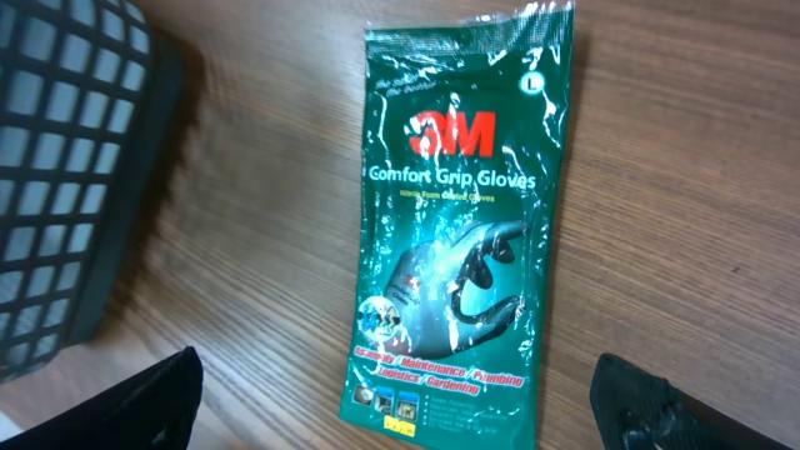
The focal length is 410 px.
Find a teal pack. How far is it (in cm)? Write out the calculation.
Position in the image: (468, 108)
Endpoints: (362, 215), (552, 228)
Size in pixels = sqrt((552 - 362)^2 + (228 - 215)^2) = 190 px
True size ≈ 12.8 cm
Distance from the camera = focal length * true size / size in pixels = 410 * 12.8 / 190 = 27.6 cm
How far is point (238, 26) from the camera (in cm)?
34.5
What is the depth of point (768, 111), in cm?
23.1
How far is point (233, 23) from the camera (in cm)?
34.7
